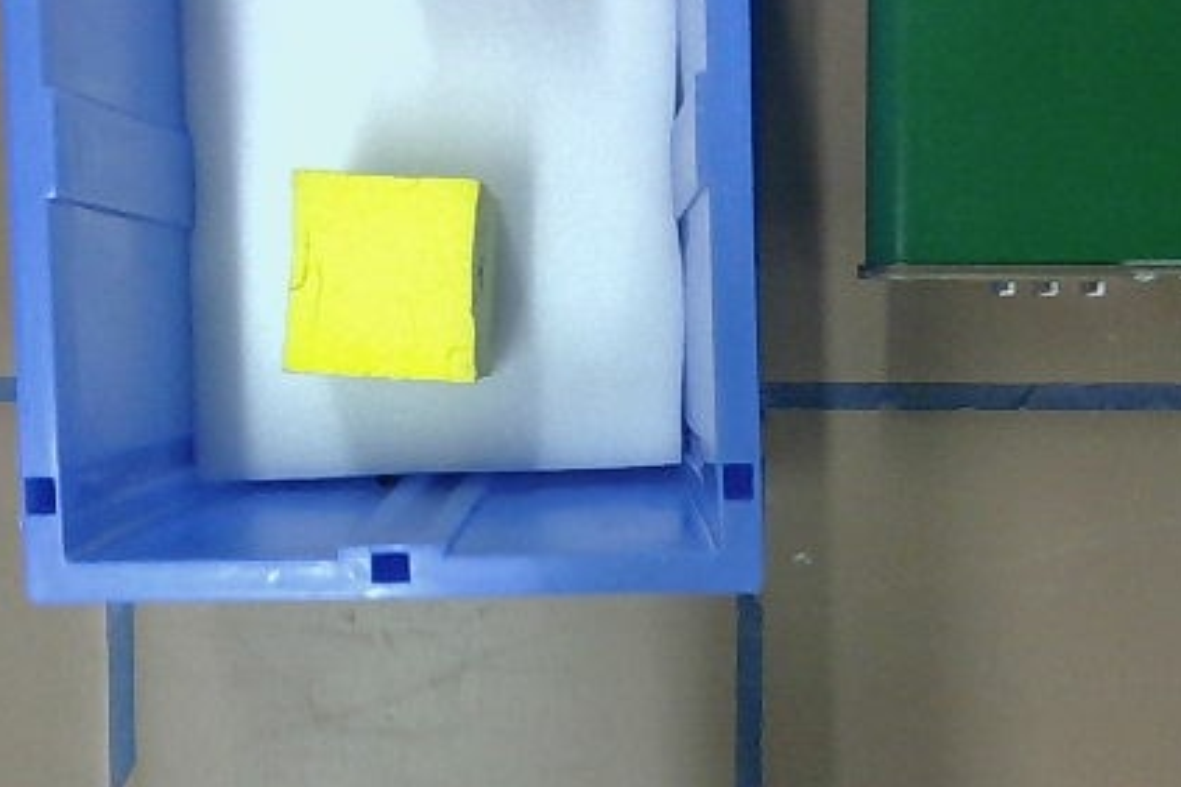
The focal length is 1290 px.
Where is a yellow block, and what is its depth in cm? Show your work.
Position in the image: (389, 255)
Endpoints: (382, 375), (392, 177)
Apparent size = √((392 - 382)² + (375 - 177)²) = 198 px
Real size ≈ 6.0 cm
Depth = focal length · real size / apparent size = 1290 · 6.0 / 198 = 39.1 cm
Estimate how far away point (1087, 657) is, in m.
0.491
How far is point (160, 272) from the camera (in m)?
0.430
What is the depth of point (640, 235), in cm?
45.1
